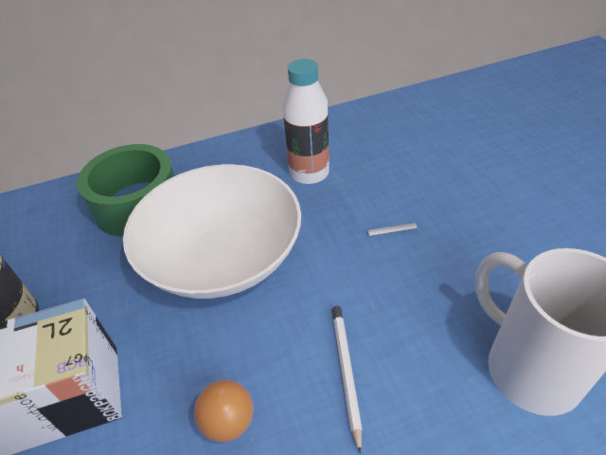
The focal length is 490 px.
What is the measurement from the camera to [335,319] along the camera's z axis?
0.424 meters

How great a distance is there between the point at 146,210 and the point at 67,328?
0.159m

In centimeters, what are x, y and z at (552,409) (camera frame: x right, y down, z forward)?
(18.2, 13.3, 35.6)

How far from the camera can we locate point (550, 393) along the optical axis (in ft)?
1.117

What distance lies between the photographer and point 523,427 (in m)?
0.359

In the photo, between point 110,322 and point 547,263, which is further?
point 110,322

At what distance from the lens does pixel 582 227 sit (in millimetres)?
489

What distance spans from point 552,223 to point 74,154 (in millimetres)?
1771

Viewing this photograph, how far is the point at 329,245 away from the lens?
0.492 m

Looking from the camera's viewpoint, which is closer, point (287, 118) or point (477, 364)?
point (477, 364)

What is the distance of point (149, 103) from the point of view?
2.057 meters

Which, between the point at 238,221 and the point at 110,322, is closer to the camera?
the point at 110,322

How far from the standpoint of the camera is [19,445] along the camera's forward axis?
36.1 cm

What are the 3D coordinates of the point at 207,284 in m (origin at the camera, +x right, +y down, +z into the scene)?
(-0.090, 0.054, 0.460)

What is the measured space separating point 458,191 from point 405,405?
0.254 meters

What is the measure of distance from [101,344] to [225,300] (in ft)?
0.375

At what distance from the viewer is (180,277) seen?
18.31 inches
